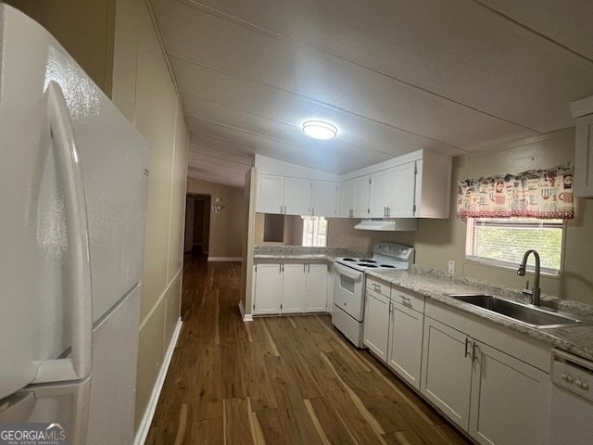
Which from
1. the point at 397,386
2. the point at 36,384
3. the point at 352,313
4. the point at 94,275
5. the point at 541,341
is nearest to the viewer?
the point at 36,384

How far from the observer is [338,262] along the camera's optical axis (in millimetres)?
3633

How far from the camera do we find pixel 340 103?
6.64 feet

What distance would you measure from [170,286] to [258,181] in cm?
194

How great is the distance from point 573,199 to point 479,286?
3.06ft

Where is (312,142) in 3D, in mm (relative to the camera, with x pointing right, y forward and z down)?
(181, 3031, -893)

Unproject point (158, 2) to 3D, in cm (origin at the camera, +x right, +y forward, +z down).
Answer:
(-72, 142, -115)

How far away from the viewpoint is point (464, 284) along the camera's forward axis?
2.51 metres

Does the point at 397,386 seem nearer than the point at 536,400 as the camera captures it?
No

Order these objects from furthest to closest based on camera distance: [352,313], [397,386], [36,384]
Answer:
[352,313], [397,386], [36,384]

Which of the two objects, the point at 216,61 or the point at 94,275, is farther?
the point at 216,61

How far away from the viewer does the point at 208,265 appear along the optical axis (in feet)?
25.1

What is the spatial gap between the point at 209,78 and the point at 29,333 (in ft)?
7.10

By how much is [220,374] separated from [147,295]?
1254mm

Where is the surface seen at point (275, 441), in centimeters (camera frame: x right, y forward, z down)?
(-13, 175, 141)

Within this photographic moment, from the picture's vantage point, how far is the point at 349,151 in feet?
10.3

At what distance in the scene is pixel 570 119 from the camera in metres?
1.72

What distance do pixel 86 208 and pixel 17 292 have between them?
0.16 meters

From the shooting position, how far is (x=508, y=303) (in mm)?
2045

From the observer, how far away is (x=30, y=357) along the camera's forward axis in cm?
38

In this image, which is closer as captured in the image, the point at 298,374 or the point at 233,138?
the point at 298,374

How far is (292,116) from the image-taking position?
95.3 inches

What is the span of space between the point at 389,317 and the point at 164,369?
2.09 metres
